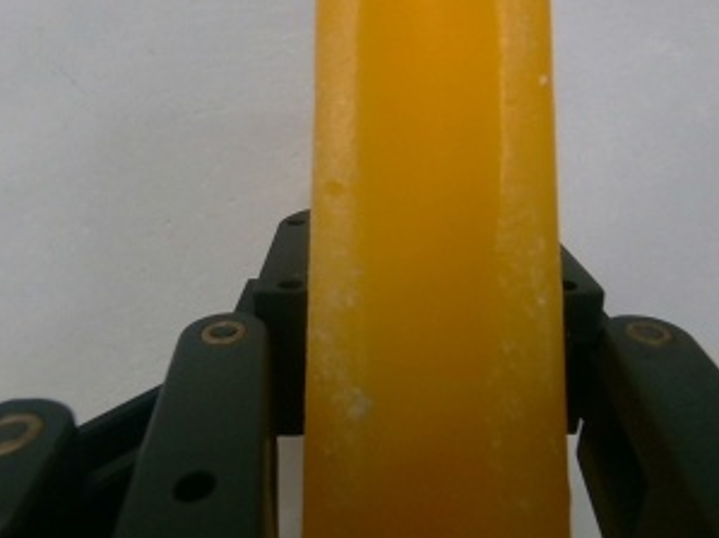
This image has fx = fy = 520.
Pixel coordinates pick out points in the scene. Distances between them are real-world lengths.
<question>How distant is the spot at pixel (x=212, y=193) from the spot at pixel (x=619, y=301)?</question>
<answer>105 millimetres.</answer>
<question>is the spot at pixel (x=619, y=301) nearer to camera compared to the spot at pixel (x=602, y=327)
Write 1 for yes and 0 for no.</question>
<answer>0</answer>
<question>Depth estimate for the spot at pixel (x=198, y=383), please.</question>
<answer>67 millimetres.</answer>
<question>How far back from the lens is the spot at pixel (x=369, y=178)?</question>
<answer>73 millimetres.</answer>
